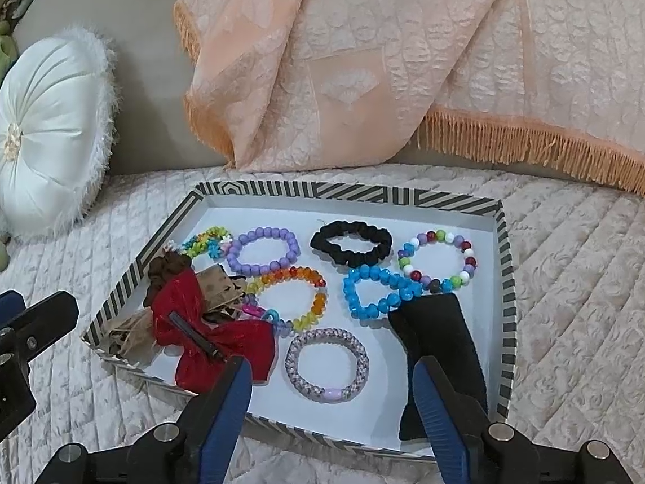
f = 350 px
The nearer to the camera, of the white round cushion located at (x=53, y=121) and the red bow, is the red bow.
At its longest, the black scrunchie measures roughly seven centimetres.
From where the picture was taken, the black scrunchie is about thirty-one centimetres away.
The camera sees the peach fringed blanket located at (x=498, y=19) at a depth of twenty-five centimetres.
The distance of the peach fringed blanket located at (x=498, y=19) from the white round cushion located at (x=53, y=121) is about sixty centimetres.
